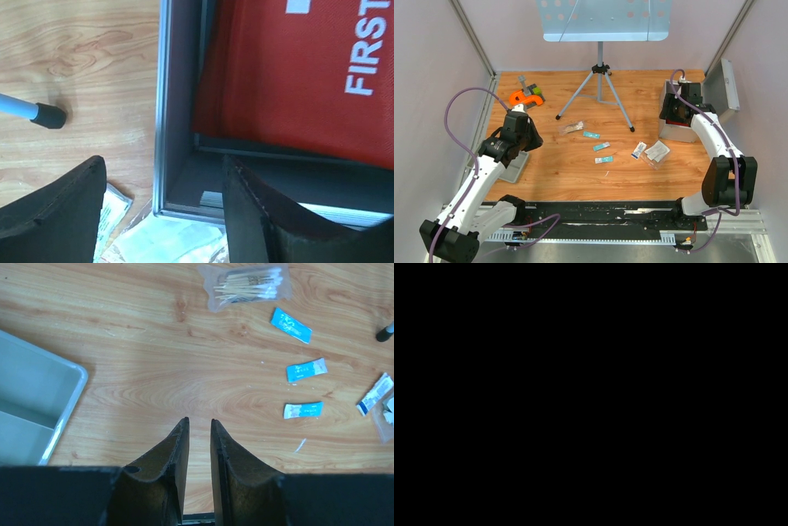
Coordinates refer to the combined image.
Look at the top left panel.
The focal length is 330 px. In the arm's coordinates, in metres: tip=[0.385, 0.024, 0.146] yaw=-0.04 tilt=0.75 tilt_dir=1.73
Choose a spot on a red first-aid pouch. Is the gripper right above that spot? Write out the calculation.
Red first-aid pouch: pixel (321, 48)
Where the gripper would land: (164, 159)
Offset right in the picture ≈ 0.077 m
Offset up in the picture ≈ 0.053 m
Picture right, in the arm's axes = (cos(yaw), sin(yaw)) = (cos(-0.04), sin(-0.04)) = (0.999, -0.040)
Picture up, in the arm's axes = (-sin(yaw), cos(yaw)) = (0.040, 0.999)
Move = offset right × picture right + offset up × picture up = 0.077 × (0.999, -0.040) + 0.053 × (0.040, 0.999) = (0.079, 0.050) m
Goal = tip + move = (0.385, 0.024) + (0.079, 0.050) = (0.464, 0.074) m
Length of the move = √(0.079² + 0.050²) = 0.093 m
Lined up (within 0.02 m)? 0.093 ≥ 0.02, so no
